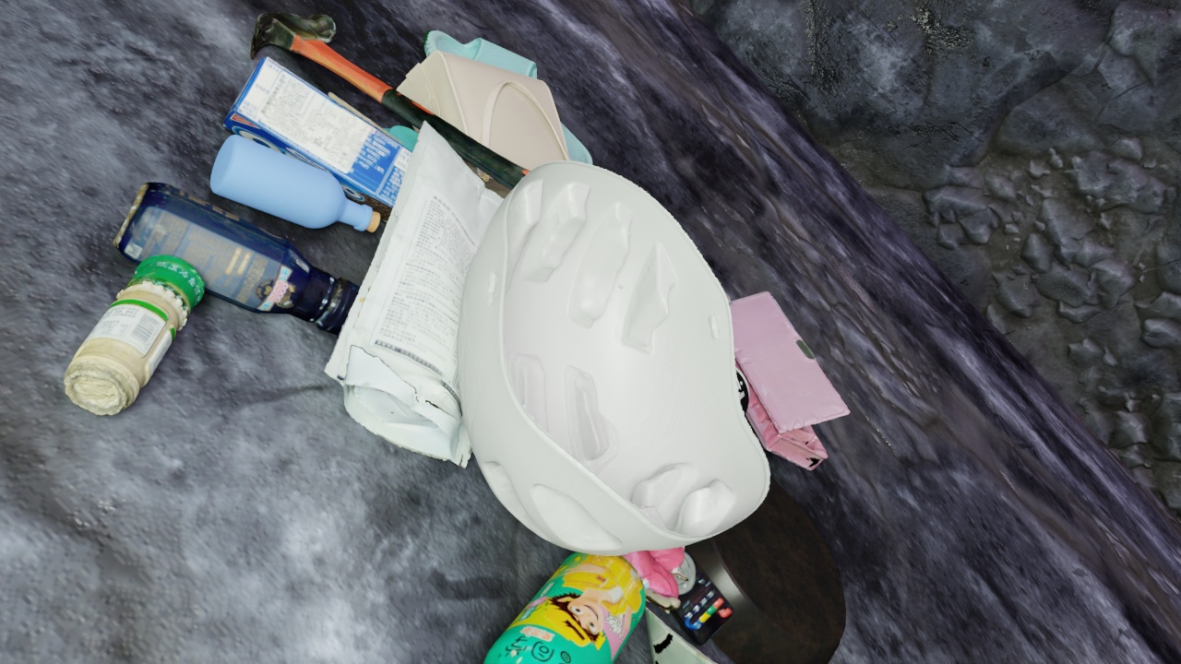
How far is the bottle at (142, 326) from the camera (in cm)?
50.0
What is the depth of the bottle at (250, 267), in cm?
58.2
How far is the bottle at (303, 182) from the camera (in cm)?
67.9
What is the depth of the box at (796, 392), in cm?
99.6
